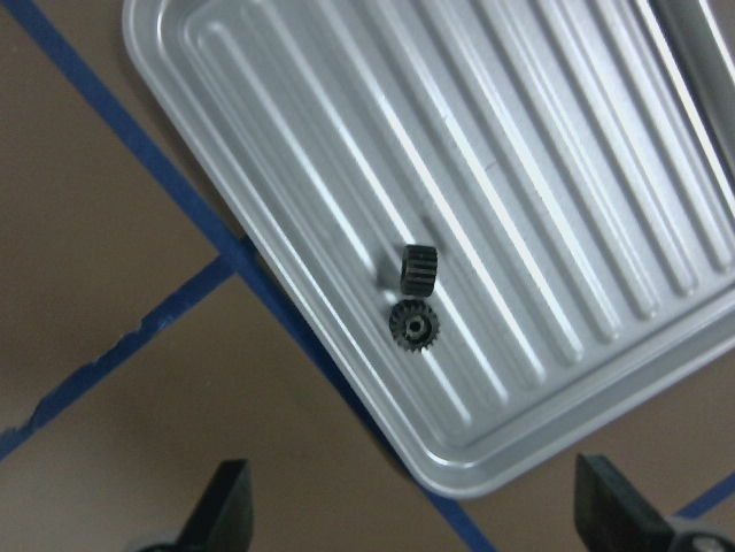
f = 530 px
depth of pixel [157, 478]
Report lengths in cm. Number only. 25.3
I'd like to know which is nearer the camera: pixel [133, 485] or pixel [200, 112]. pixel [200, 112]
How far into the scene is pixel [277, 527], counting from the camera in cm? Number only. 26.1
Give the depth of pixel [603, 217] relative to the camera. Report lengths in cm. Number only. 23.7
